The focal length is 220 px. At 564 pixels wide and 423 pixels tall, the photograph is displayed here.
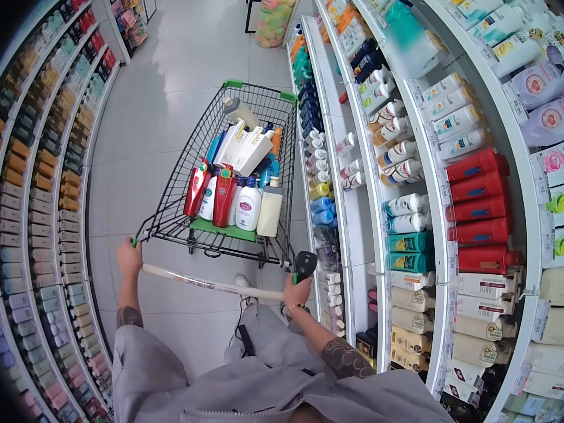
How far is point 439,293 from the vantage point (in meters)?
0.48

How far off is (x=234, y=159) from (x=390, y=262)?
2.551ft

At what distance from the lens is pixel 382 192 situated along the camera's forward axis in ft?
2.58

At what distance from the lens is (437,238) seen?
496 millimetres

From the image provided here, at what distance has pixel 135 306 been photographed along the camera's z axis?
365mm

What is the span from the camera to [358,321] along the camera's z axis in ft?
3.36

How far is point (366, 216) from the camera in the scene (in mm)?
1159

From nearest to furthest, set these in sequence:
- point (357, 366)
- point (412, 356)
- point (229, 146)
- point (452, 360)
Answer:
1. point (357, 366)
2. point (452, 360)
3. point (412, 356)
4. point (229, 146)

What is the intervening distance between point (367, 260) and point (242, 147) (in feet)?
2.84

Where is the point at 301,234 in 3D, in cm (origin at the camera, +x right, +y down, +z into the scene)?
(13.7, 16.4, 152.6)

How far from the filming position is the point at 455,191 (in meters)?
0.46

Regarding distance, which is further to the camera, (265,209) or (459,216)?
(265,209)

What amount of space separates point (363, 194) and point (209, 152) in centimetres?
84.8

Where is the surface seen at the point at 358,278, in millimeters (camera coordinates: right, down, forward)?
(402, 357, 1067)

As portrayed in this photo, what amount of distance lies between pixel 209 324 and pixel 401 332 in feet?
4.61

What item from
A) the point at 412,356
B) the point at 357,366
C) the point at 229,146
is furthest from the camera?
the point at 229,146

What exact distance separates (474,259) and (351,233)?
2.372ft

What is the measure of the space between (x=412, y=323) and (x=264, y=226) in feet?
2.26

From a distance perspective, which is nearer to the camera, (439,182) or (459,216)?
(459,216)

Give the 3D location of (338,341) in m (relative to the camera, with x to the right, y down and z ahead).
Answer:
(0.123, 0.290, 0.413)

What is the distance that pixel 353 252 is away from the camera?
108.2 centimetres

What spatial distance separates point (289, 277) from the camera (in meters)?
0.62

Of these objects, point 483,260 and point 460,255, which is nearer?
point 483,260
